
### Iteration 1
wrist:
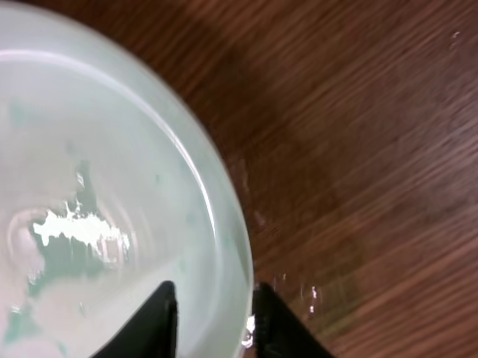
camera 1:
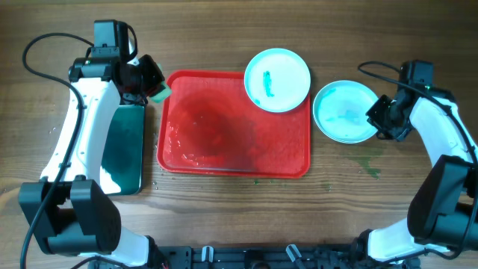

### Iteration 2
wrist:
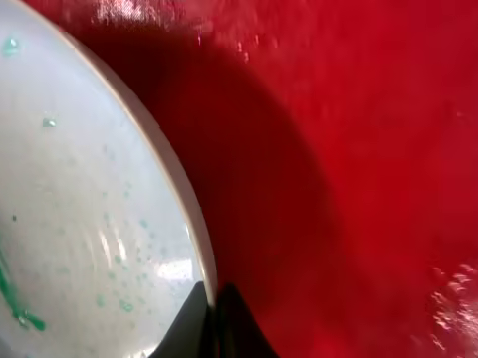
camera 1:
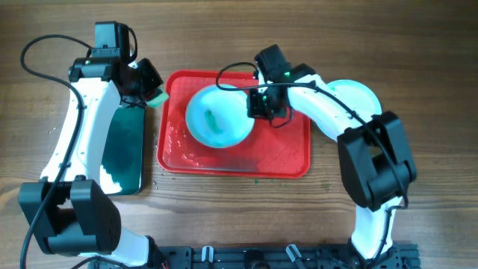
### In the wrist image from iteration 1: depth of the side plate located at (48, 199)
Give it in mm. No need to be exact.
129 millimeters

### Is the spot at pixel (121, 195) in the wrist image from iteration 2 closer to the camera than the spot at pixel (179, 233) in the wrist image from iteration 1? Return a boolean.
true

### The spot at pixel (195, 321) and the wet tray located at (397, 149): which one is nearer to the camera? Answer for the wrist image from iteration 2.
the spot at pixel (195, 321)

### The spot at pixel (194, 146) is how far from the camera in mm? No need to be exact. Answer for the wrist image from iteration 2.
114 millimeters

